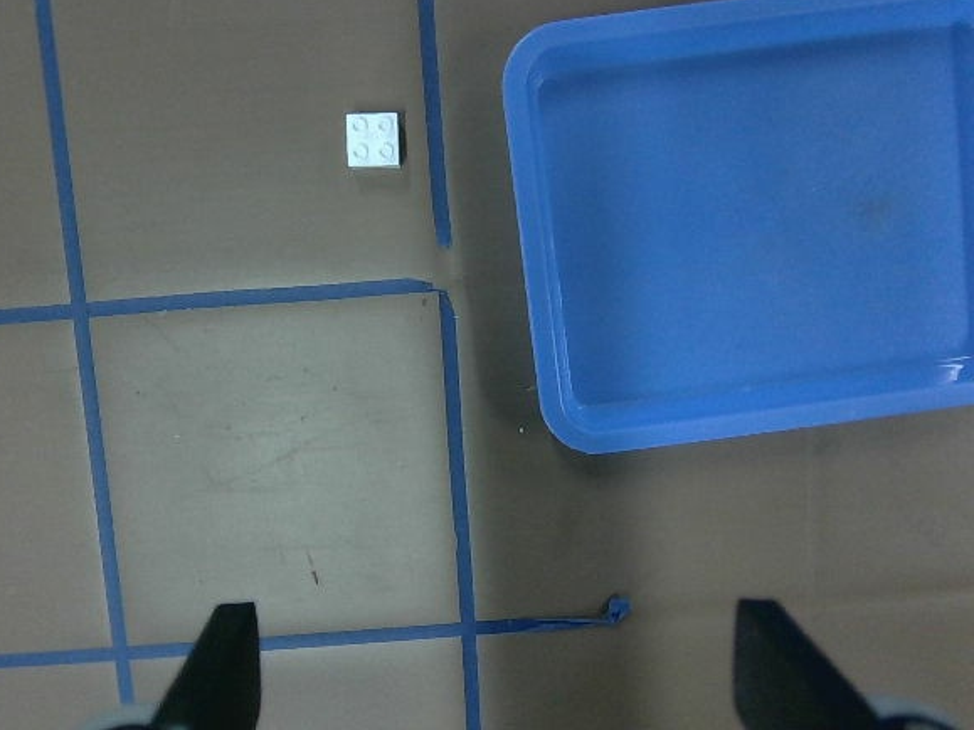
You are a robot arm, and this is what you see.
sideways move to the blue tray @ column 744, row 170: 18.2 centimeters to the right
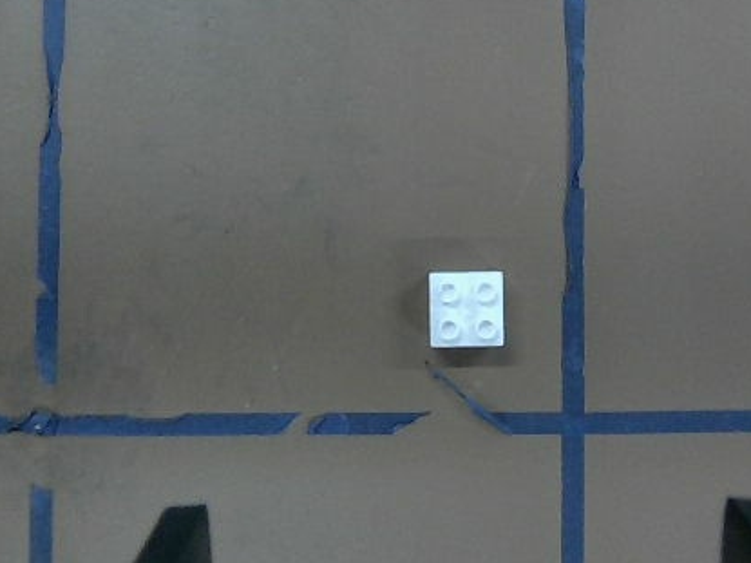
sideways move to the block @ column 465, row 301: 1.6 centimeters to the right
